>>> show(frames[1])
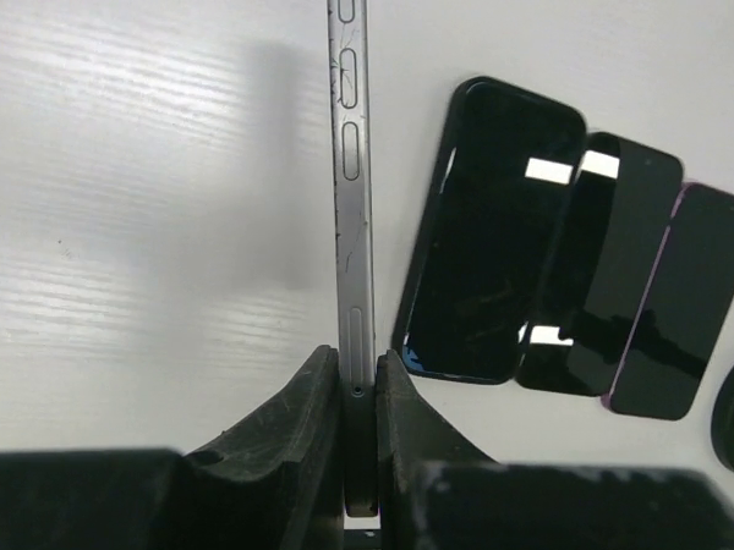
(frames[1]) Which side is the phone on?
Right.
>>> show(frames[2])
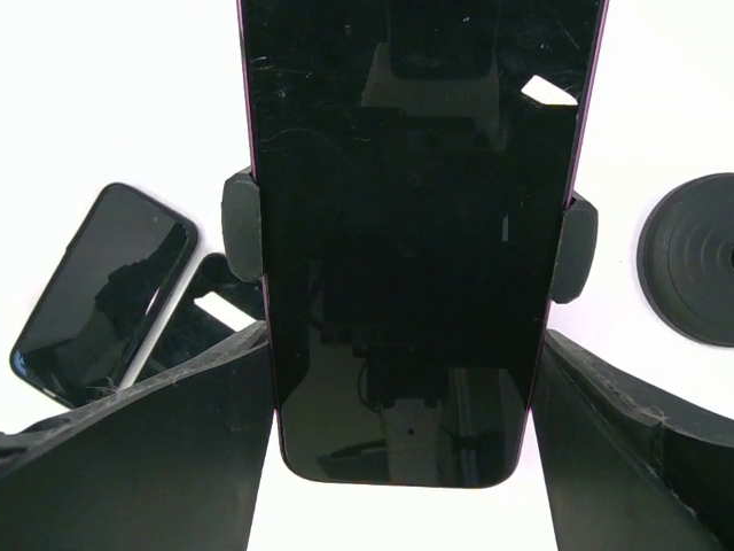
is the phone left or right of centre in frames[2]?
Left.
